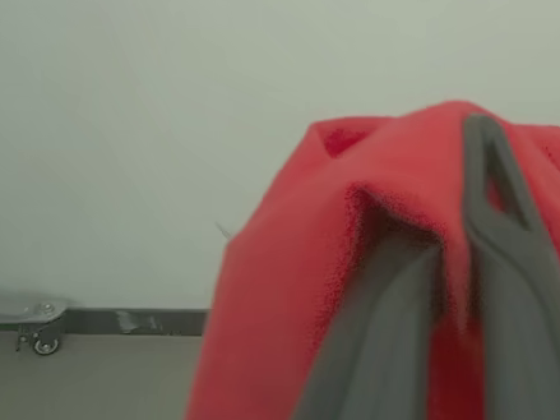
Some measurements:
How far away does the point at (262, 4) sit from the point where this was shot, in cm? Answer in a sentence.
In camera coordinates, the point at (262, 4) has a depth of 80 cm.
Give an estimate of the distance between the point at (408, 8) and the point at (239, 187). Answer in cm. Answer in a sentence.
The distance separating the point at (408, 8) and the point at (239, 187) is roughly 37 cm.
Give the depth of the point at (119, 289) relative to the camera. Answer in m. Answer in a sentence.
The z-distance from the camera to the point at (119, 289) is 1.13 m.
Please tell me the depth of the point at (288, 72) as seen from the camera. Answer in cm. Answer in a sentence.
The point at (288, 72) appears at a camera distance of 83 cm.
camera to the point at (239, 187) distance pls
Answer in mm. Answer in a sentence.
The depth of the point at (239, 187) is 948 mm.
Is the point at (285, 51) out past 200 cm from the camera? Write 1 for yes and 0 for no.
0
